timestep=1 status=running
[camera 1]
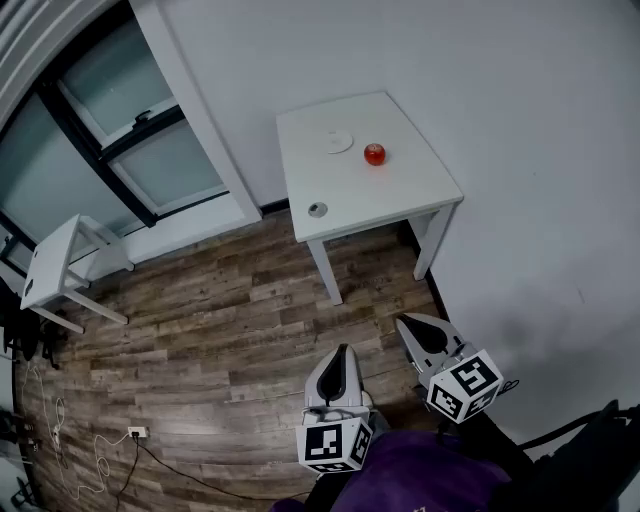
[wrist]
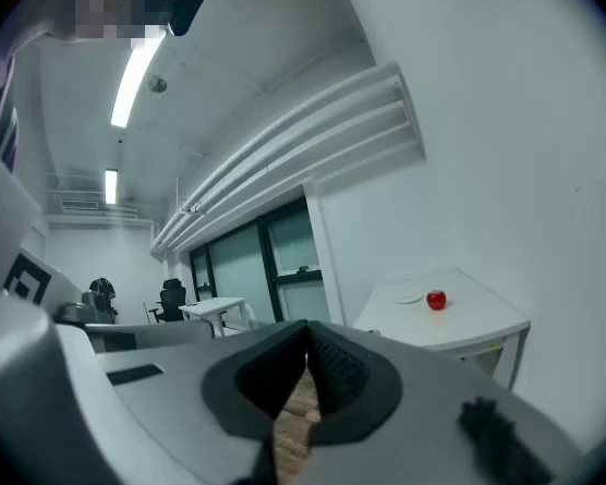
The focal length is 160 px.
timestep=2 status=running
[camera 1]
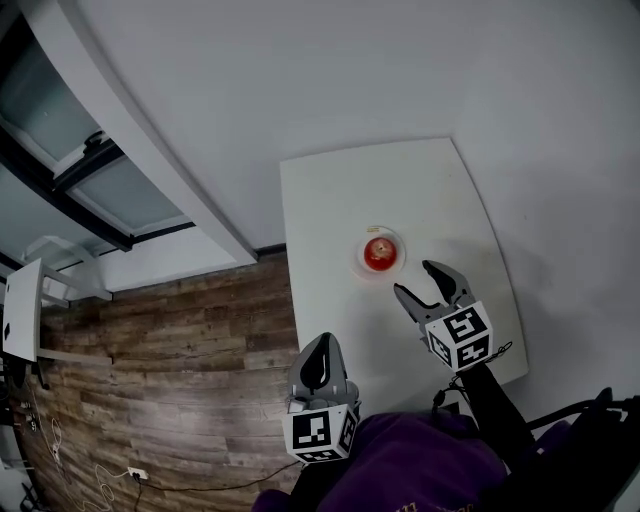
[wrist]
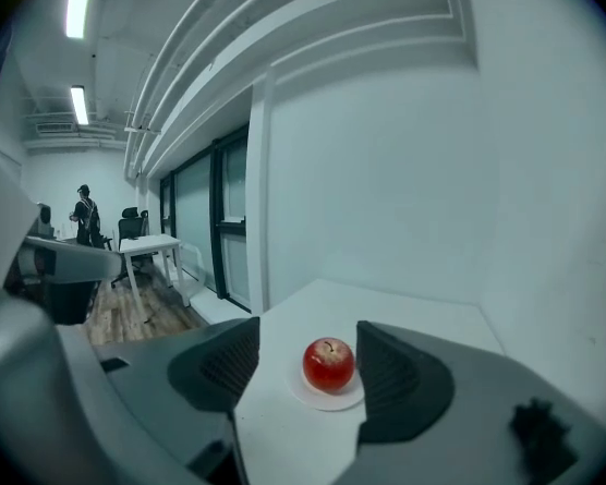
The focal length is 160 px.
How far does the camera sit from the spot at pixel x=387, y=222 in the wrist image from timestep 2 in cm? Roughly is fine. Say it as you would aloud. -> fifty-two centimetres
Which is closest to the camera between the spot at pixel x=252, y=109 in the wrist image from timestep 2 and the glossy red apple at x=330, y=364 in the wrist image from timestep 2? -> the glossy red apple at x=330, y=364 in the wrist image from timestep 2
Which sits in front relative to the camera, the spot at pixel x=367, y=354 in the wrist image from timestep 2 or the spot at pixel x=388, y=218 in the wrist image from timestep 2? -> the spot at pixel x=367, y=354 in the wrist image from timestep 2
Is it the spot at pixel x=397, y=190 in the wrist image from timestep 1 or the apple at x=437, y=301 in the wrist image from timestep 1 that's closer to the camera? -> the apple at x=437, y=301 in the wrist image from timestep 1
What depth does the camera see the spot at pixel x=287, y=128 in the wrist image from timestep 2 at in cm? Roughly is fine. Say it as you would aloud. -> sixty-nine centimetres
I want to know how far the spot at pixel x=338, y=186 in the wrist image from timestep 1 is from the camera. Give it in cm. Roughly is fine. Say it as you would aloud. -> one hundred thirty-seven centimetres
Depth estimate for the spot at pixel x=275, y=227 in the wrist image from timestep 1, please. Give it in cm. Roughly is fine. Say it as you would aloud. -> two hundred eighteen centimetres
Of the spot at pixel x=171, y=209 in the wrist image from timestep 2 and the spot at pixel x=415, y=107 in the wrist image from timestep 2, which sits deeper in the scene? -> the spot at pixel x=171, y=209 in the wrist image from timestep 2
